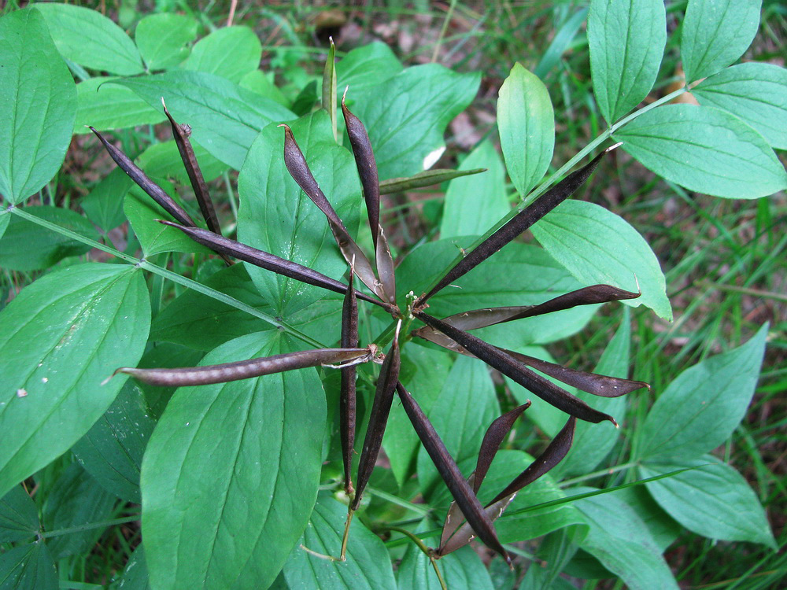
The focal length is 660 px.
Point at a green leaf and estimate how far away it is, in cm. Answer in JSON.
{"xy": [294, 209], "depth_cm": 18.2}
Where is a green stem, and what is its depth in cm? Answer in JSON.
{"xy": [170, 277], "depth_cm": 17.2}
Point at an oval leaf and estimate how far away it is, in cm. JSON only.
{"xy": [604, 252], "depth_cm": 18.5}
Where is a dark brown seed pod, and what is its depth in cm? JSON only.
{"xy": [247, 367], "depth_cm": 14.7}
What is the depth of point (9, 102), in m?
0.18
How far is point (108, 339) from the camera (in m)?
0.16
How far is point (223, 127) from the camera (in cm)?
21.3
